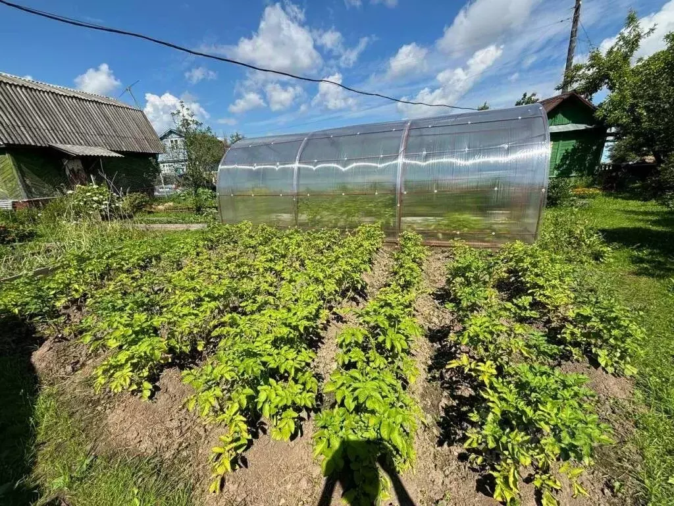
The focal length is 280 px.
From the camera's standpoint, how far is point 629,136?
48.5ft

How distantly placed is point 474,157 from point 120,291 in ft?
27.0

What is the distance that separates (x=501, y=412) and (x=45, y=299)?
20.2ft

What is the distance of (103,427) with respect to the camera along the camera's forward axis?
2990mm

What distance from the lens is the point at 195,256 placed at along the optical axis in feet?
22.3

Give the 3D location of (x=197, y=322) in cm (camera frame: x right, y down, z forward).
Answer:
(-175, 87, 354)

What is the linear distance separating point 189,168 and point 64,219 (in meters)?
6.81

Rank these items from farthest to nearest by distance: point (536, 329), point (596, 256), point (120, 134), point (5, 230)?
point (120, 134), point (5, 230), point (596, 256), point (536, 329)

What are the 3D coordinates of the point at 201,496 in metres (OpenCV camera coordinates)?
(-1.13, 2.04, 2.37)

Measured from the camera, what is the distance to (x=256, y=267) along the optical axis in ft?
18.9

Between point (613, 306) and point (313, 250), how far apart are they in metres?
5.21

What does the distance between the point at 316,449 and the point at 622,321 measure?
11.8ft

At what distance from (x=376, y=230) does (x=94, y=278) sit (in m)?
6.33

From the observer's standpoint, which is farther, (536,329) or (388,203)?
(388,203)

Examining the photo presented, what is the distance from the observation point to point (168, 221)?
45.1 feet

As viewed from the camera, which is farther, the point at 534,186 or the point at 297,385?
the point at 534,186

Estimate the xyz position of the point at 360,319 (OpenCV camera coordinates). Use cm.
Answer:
(39, 112, 473)

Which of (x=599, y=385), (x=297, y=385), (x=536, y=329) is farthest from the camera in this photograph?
(x=536, y=329)

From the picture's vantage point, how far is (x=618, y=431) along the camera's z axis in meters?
2.75

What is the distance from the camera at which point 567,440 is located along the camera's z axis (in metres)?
1.88

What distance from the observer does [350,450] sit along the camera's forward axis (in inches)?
77.3

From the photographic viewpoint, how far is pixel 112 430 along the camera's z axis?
9.70ft
